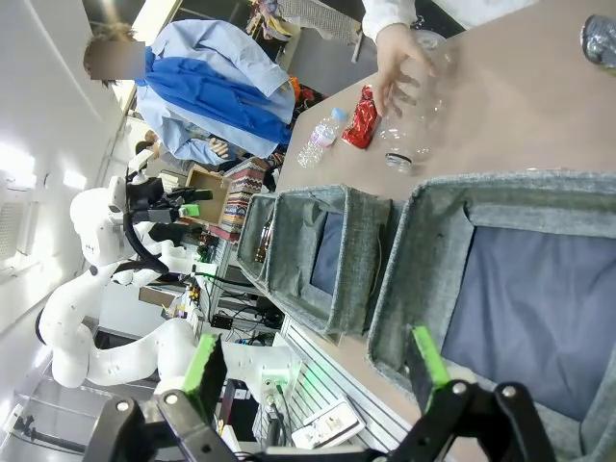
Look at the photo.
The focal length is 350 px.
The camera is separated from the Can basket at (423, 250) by 405 millimeters.
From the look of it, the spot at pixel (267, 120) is 1212 millimeters from the camera.
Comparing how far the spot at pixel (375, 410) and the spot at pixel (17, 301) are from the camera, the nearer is the spot at pixel (375, 410).
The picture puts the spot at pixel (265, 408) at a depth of 979 millimeters.
